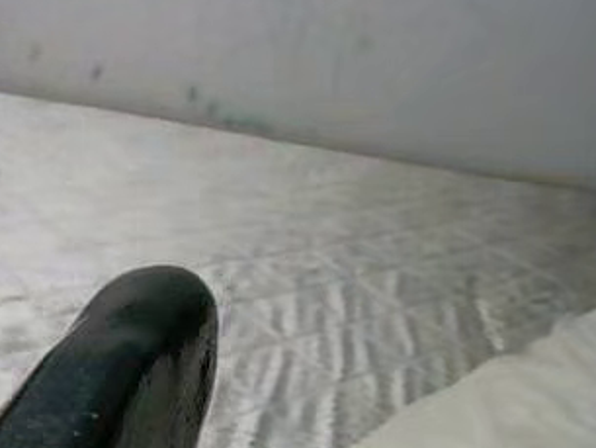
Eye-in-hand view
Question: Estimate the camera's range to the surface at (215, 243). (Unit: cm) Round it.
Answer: About 113 cm

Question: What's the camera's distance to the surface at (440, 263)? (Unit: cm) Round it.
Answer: About 116 cm

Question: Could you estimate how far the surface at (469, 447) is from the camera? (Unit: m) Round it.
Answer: About 0.53 m

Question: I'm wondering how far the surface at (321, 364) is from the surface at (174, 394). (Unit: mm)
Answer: About 798 mm

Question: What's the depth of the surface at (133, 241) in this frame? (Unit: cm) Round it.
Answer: About 110 cm

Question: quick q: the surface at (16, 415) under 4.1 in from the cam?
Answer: Yes

